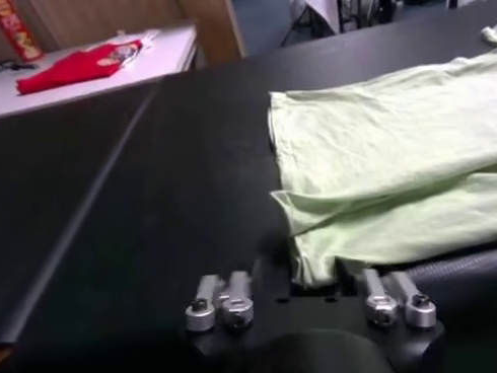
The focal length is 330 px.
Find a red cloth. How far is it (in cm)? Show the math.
Pixel: (90, 65)
Edges: (17, 84), (119, 57)
Size in the image = √((119 − 17)² + (84 − 57)²) = 106 px
Physical size ≈ 24.9 cm
Depth = focal length × physical size ÷ size in the image = 330 × 24.9 ÷ 106 = 77.5 cm
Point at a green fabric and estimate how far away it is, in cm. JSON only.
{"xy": [440, 158], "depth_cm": 30.5}
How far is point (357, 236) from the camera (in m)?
0.272
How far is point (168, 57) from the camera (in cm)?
82.9
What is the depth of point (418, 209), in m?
0.279
